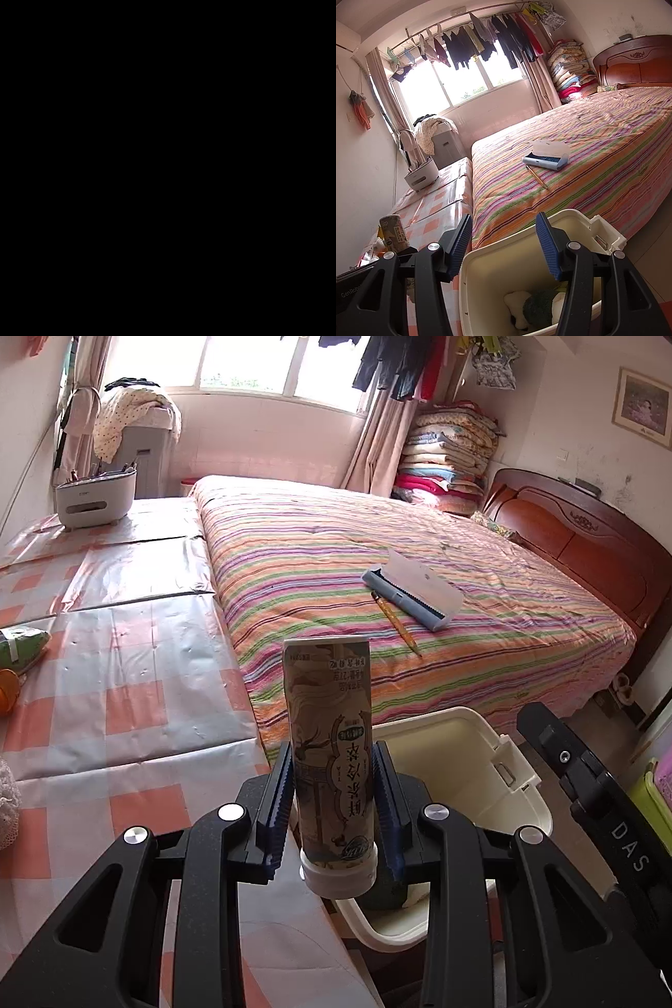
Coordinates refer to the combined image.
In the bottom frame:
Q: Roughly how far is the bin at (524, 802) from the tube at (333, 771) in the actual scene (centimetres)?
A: Looks like 26.6 centimetres.
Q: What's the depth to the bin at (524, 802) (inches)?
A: 10.1 inches or so.
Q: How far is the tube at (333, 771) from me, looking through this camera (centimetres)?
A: I'd estimate 9.7 centimetres.
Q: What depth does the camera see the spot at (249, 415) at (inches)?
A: Estimated at 73.3 inches.
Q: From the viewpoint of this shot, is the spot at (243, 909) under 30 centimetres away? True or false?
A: True.
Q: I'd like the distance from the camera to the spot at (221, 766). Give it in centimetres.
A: It's roughly 21.6 centimetres from the lens.
